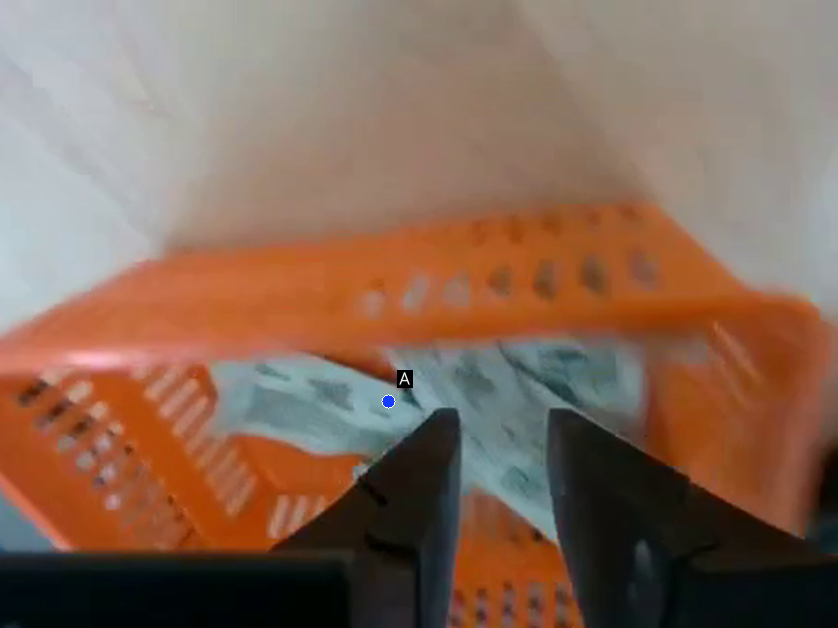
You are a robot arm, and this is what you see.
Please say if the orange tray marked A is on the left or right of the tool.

left

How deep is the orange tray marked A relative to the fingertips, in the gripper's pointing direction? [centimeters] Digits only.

4.5

